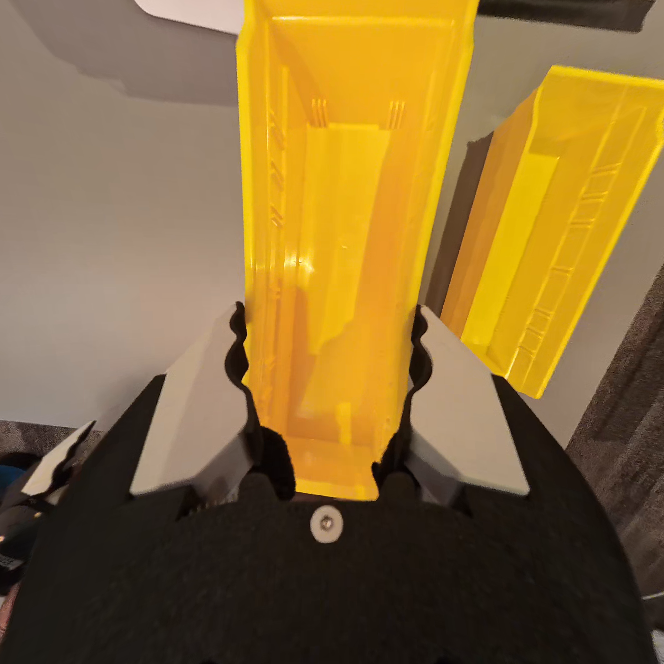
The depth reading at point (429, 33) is 137 mm.
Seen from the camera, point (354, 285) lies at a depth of 237 mm.
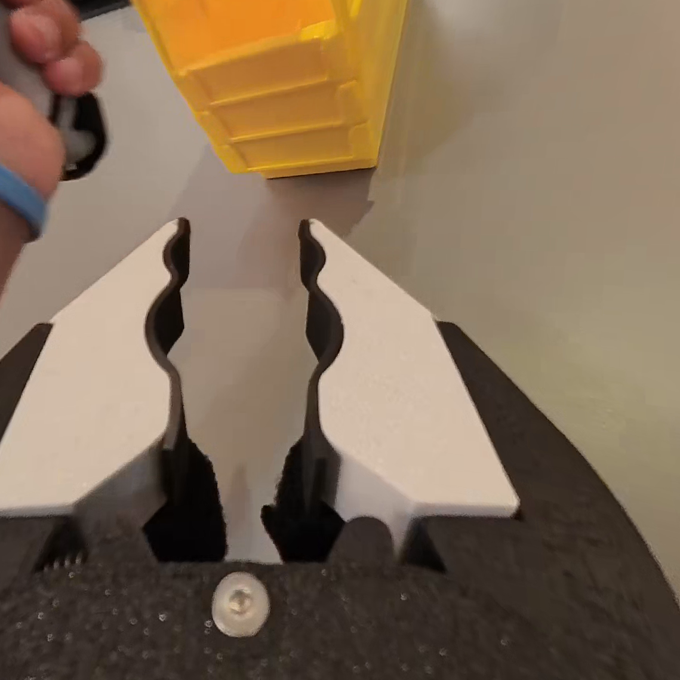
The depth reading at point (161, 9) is 210 mm.
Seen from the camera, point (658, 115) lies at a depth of 267 mm.
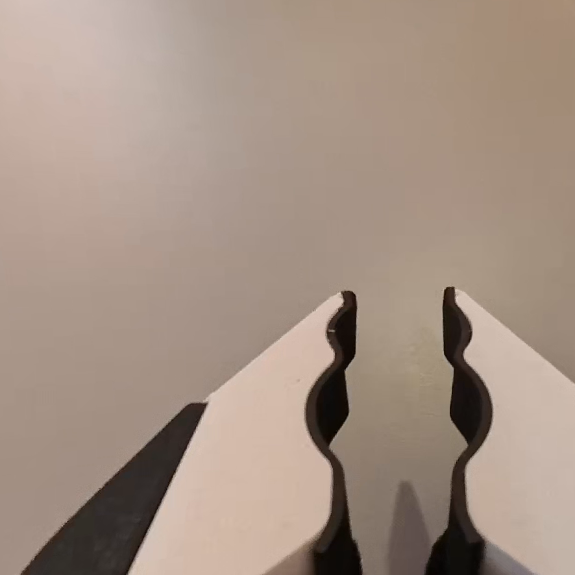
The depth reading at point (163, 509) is 77 mm.
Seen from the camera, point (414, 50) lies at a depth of 325 mm.
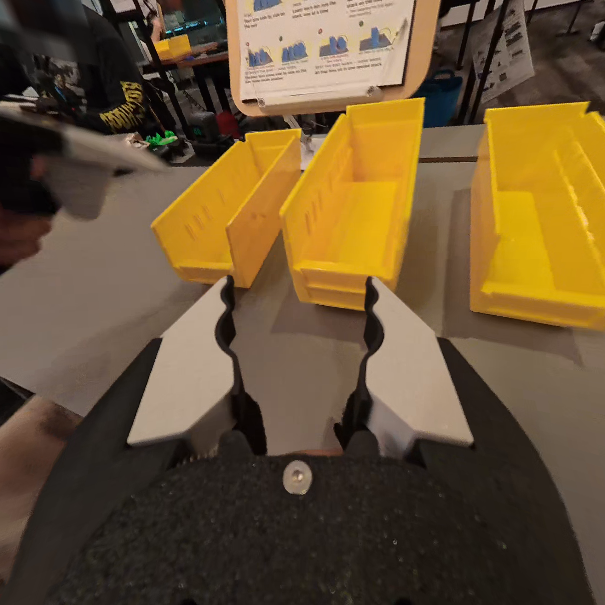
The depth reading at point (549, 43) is 2966 mm.
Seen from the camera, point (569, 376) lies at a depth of 216 mm.
